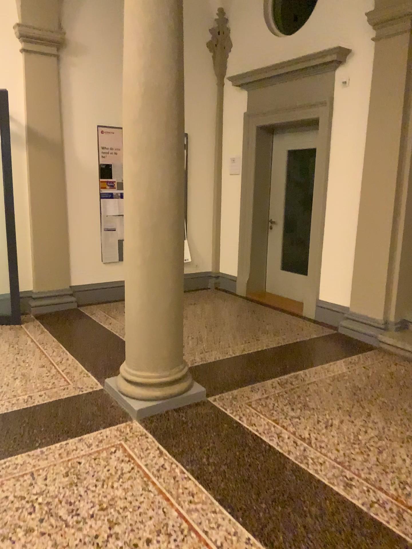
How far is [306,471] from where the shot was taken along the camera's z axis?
2338mm

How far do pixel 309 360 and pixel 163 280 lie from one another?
1.60m

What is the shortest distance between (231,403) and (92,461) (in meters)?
1.02

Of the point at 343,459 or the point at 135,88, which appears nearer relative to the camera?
the point at 343,459

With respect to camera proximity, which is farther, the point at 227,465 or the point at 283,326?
the point at 283,326

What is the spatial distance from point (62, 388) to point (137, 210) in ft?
4.55

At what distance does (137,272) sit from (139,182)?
1.83 ft

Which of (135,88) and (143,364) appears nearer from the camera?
(135,88)

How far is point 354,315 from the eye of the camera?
14.9 feet

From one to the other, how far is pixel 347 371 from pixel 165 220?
1920mm

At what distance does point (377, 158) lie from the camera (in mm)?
4176

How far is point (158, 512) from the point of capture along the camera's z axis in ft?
6.68

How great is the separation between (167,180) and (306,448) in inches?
69.6

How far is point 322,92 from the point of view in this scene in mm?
4758

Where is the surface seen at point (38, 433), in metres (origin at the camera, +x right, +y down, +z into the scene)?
(-0.96, 0.95, 2.64)

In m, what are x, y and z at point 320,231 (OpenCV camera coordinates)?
(1.22, -0.39, 4.87)

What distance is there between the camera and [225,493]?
2.17 meters

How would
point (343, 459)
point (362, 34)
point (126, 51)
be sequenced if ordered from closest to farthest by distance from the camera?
point (343, 459) < point (126, 51) < point (362, 34)

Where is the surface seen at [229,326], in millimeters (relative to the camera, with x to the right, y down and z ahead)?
(249, 587, 4656)

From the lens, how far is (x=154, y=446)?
2.53 meters

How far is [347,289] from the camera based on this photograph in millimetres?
4668

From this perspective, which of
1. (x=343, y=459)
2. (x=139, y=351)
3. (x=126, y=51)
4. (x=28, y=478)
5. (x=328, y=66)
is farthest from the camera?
(x=328, y=66)

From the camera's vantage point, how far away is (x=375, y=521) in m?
2.00
